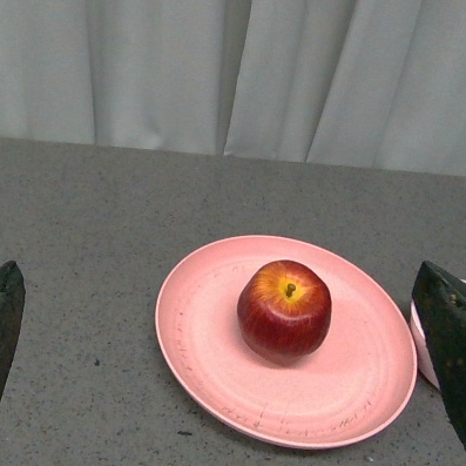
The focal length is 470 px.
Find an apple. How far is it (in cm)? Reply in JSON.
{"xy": [284, 304], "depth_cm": 37.7}
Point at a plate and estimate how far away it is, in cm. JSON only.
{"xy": [344, 392], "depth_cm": 39.0}
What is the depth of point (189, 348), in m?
0.415
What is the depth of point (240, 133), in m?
0.699
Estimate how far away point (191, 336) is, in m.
0.426
